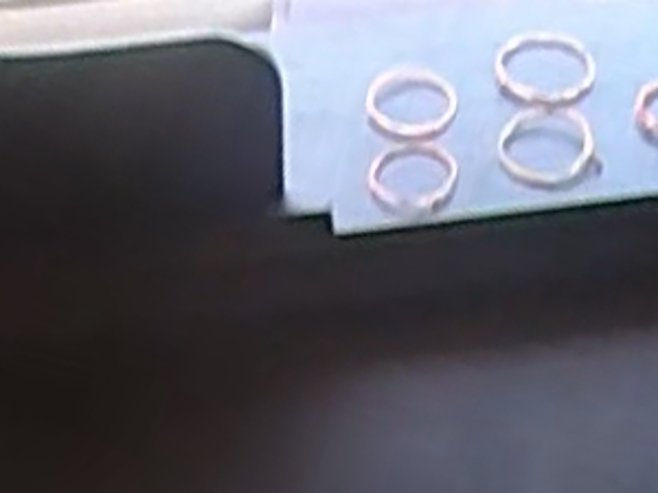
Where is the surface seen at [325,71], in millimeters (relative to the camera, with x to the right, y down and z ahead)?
(-1, -120, 1033)

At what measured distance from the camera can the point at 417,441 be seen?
894 millimetres

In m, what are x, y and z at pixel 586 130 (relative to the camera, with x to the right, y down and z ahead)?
(0.168, -0.076, 0.962)

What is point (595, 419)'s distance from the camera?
0.89 meters

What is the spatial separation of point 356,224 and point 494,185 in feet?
0.30

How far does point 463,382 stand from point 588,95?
219mm

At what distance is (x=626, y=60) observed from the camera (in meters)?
1.01

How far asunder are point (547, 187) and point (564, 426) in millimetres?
154

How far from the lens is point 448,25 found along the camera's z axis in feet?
3.50

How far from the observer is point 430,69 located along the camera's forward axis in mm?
1023

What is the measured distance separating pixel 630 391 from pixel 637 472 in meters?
0.06

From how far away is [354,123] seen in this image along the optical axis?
38.77 inches

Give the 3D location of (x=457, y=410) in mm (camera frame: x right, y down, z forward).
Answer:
(79, 101, 906)

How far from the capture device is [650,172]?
937mm

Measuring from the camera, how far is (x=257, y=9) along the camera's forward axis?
1329mm

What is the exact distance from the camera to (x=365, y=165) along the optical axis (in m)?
0.96
